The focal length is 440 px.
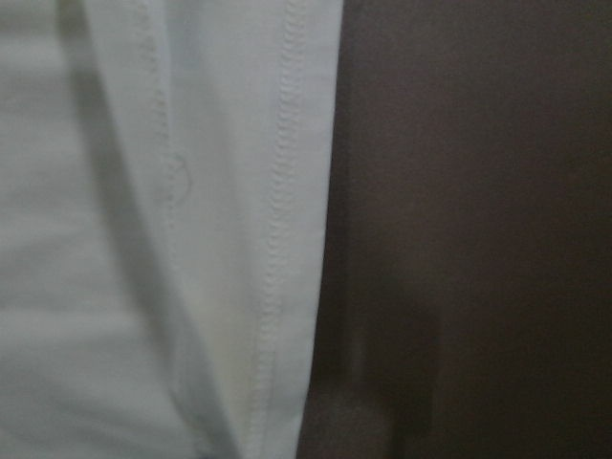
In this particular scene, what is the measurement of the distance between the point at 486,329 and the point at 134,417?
0.129m

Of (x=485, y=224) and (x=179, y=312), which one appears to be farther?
(x=485, y=224)

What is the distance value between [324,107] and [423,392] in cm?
11.0

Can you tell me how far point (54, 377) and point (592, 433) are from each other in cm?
20.5

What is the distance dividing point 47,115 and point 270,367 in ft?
0.347

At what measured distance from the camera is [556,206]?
17.4 centimetres

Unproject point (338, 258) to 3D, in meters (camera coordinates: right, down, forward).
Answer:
(0.011, 0.011, 0.156)

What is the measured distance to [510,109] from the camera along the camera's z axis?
0.550ft

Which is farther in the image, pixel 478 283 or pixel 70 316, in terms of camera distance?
pixel 478 283

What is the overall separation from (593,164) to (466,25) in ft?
0.249

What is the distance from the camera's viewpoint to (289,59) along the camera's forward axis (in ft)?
0.485

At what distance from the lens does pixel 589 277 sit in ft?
0.585

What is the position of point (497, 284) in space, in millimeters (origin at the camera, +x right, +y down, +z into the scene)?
(73, 22, 170)

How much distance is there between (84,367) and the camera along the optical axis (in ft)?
0.451

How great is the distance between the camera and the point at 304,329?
0.152 meters

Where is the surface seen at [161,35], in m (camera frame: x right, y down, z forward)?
(-0.046, -0.060, 0.138)

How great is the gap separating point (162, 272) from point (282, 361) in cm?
5.0

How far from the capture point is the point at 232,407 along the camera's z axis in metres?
0.148

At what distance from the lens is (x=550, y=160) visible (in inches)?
6.78

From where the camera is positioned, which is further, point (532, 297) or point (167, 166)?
point (532, 297)

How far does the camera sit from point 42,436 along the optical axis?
136 mm
